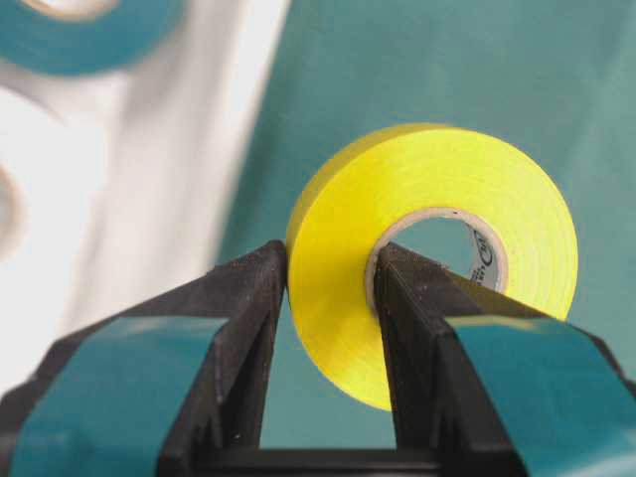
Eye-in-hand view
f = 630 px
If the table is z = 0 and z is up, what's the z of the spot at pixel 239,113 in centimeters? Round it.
4 cm
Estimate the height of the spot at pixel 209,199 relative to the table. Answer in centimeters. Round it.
4 cm
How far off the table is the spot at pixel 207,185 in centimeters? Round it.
4 cm
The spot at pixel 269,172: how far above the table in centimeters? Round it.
0 cm
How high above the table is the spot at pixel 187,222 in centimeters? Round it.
3 cm
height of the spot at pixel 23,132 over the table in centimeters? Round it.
2 cm
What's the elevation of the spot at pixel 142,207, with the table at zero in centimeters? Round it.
0 cm
